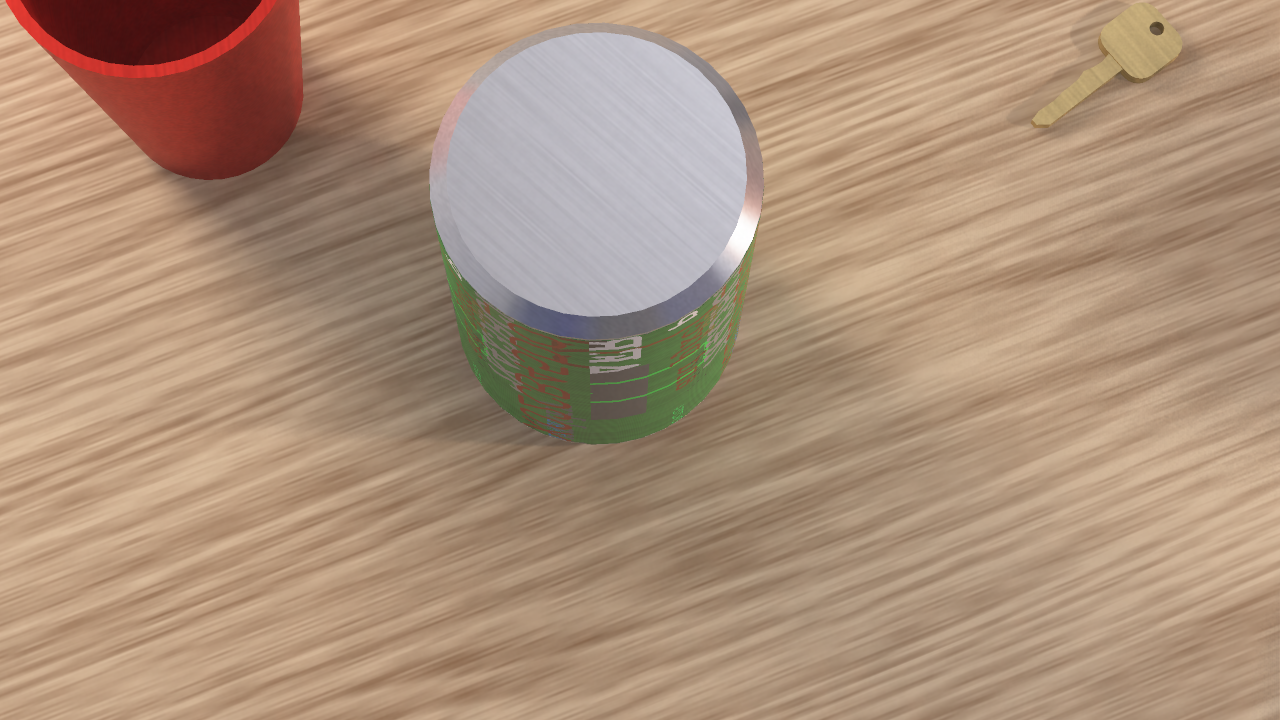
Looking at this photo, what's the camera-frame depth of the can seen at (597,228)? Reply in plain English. The camera is 52.3 cm from the can seen at (597,228).
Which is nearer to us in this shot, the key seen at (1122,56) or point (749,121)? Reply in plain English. Looks like point (749,121).
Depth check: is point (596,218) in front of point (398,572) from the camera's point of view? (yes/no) yes
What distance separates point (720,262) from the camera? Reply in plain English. Around 52.3 cm.
